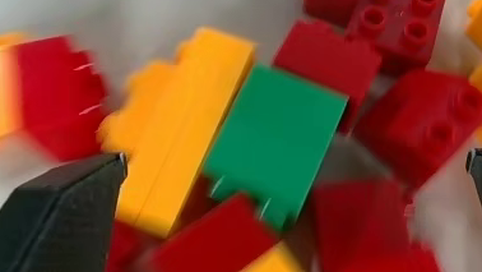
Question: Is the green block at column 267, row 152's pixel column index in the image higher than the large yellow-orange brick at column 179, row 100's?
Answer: Yes.

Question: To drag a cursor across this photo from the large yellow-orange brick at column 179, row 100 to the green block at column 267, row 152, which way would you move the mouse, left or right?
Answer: Right.

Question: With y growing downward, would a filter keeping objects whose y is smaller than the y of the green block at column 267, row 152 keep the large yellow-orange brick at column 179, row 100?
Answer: Yes.

